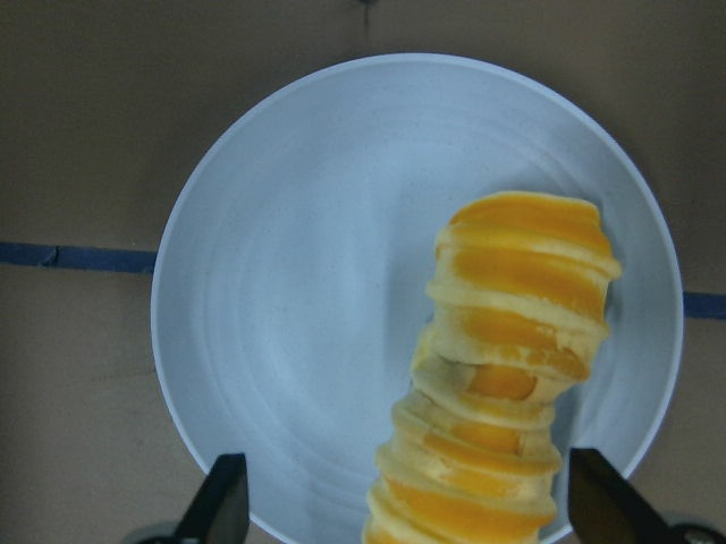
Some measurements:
Q1. Which sits in front relative to the camera, the spot at pixel (268,482) or the bread? Not visible? Then just say missing.
A1. The bread

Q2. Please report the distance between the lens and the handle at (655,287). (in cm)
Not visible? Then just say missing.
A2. missing

Q3. Find a blue plate. Give the pixel, then the depth in cm. Not visible? Then just say missing.
A3. (296,295), 22.5 cm

